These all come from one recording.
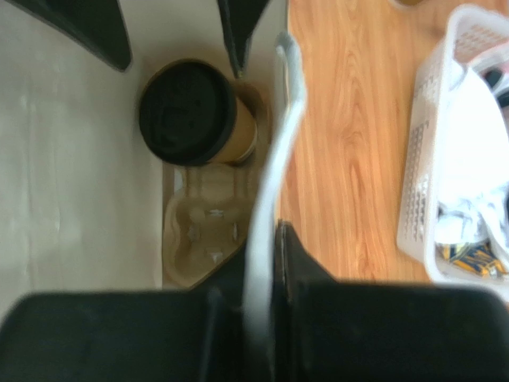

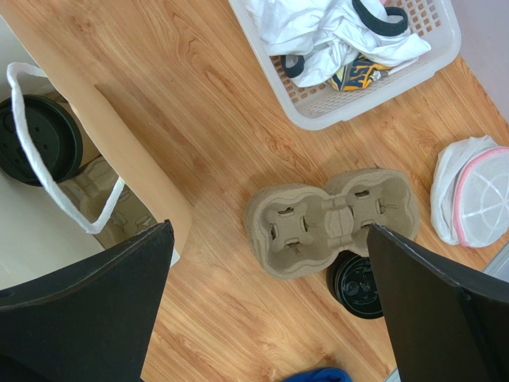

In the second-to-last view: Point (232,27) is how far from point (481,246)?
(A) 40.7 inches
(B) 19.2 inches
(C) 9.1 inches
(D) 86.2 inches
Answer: (B) 19.2 inches
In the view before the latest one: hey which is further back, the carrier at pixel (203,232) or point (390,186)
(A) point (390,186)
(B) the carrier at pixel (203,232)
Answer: (A) point (390,186)
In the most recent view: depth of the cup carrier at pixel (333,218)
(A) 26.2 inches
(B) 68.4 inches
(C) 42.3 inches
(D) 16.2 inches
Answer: (D) 16.2 inches
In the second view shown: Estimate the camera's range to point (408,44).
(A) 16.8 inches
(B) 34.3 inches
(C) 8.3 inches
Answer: (A) 16.8 inches
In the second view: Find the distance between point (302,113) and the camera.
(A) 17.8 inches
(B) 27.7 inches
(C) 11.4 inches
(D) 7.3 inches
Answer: (A) 17.8 inches
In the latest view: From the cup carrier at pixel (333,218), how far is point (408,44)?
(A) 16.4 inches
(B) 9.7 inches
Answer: (B) 9.7 inches
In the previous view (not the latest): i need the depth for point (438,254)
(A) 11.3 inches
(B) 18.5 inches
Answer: (B) 18.5 inches
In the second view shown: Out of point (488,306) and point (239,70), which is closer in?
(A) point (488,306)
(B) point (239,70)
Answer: (A) point (488,306)
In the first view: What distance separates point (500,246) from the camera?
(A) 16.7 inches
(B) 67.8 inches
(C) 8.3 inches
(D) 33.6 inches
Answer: (A) 16.7 inches
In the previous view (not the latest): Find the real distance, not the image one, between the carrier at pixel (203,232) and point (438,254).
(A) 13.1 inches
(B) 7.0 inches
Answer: (A) 13.1 inches
